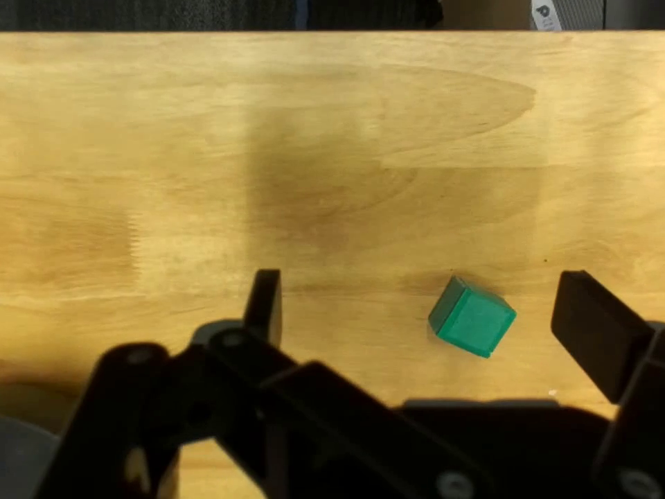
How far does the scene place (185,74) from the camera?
27.0 cm

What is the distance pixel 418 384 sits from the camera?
31.7 cm

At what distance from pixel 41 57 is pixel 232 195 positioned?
0.396 feet

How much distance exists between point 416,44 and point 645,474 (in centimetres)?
24.4

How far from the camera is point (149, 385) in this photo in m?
0.096

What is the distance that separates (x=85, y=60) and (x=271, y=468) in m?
0.249

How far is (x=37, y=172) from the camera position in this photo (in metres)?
0.279

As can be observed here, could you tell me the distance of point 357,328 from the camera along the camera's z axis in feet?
1.007

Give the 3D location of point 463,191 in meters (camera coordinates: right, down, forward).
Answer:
(0.074, -0.033, 0.290)

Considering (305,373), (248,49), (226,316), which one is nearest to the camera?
(305,373)

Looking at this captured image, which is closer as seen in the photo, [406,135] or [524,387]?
[406,135]

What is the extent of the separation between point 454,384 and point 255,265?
0.144 metres

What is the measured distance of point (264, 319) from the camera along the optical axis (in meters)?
0.124

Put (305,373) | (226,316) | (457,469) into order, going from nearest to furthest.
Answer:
(457,469) < (305,373) < (226,316)

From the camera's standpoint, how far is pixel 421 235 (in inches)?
11.60

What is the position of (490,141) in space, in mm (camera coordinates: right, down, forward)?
(88, -60, 283)

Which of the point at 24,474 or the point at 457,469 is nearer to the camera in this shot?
the point at 457,469

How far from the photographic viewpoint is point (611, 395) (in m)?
0.132

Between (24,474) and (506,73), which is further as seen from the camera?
(24,474)

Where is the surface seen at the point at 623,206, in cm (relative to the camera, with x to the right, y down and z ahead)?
(16.8, -2.5, 29.5)

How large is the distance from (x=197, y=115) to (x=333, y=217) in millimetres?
93

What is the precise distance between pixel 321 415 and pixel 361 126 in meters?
0.218

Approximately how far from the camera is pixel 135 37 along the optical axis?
26.5 centimetres
